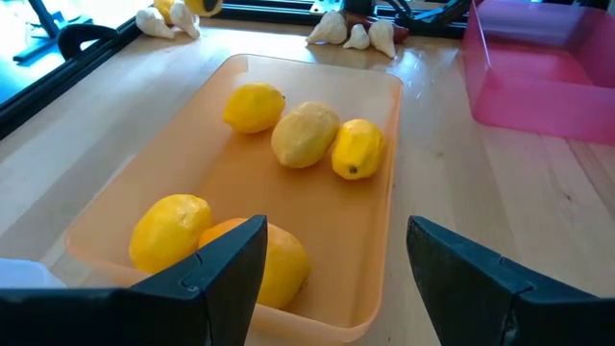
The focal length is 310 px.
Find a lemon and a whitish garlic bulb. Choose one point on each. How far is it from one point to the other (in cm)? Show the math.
Lemon: at (169, 227), depth ≈ 20.2 cm
Whitish garlic bulb: at (330, 32), depth ≈ 49.1 cm
Difference across the image ≈ 28.9 cm
Depth difference = 49.1 - 20.2 = 28.9 cm
Distance = √(difference across the image² + depth difference²) = √(28.9² + 28.9²) = 40.9 cm
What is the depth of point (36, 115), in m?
0.368
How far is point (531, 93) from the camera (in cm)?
31.9
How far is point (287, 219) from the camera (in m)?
0.268
